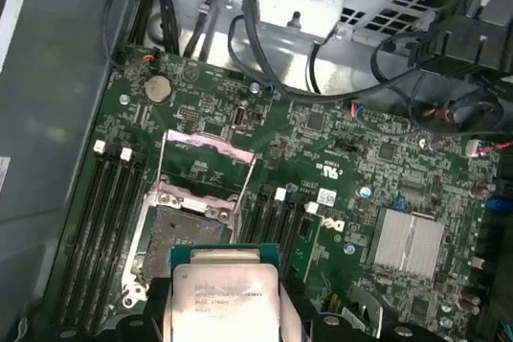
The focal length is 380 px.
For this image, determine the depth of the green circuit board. 28.8 cm.
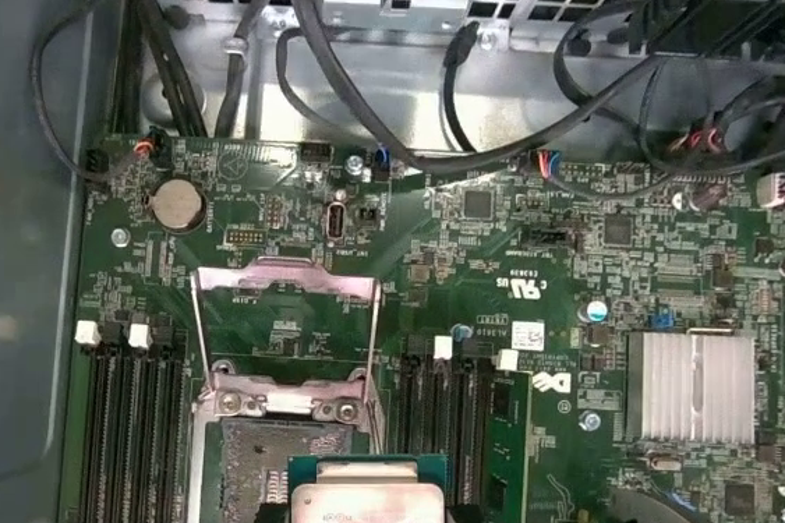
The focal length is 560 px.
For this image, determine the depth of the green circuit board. 22.6 cm.
